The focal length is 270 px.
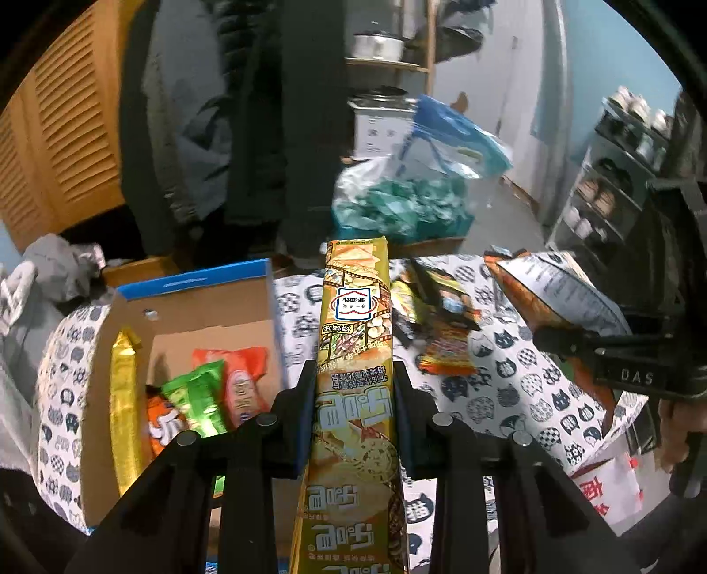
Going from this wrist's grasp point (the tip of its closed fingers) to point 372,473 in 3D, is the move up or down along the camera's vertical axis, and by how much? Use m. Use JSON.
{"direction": "down", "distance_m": 0.028}

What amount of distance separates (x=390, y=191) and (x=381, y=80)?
0.612m

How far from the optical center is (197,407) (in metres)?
0.206

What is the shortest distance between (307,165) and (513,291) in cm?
39.5

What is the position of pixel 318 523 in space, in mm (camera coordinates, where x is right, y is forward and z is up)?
(-12, 69, -78)

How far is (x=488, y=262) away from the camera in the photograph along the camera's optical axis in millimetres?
185

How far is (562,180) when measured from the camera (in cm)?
106.7

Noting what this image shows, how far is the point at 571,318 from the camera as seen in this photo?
13.8 cm

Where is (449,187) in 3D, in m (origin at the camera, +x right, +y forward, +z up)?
(0.203, 0.505, 0.229)

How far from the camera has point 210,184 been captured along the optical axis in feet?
1.636

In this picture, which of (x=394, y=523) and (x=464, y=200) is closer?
(x=394, y=523)

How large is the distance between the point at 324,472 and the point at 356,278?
0.313 ft

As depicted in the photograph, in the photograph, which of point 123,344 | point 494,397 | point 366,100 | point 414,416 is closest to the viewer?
point 414,416

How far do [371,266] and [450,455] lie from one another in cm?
10.7

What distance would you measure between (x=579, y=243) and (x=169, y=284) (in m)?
1.472

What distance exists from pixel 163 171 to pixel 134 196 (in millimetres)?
110

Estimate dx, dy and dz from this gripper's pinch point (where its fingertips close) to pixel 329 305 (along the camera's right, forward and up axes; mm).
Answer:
(-11, 3, 31)

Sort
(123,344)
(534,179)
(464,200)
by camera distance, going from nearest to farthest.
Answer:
1. (123,344)
2. (464,200)
3. (534,179)

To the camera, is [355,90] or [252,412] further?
[355,90]

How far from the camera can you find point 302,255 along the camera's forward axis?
52.3cm

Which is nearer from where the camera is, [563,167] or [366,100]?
[366,100]

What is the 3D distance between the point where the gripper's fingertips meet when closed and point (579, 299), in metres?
0.161

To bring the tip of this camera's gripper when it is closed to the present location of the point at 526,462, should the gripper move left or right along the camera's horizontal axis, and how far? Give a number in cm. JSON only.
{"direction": "right", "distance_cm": 4.8}

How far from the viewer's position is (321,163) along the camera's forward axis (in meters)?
0.438

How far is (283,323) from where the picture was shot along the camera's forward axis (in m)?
0.373

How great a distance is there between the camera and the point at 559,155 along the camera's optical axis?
100.8 cm

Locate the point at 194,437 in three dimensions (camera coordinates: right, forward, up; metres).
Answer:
(-0.049, 0.065, -0.043)
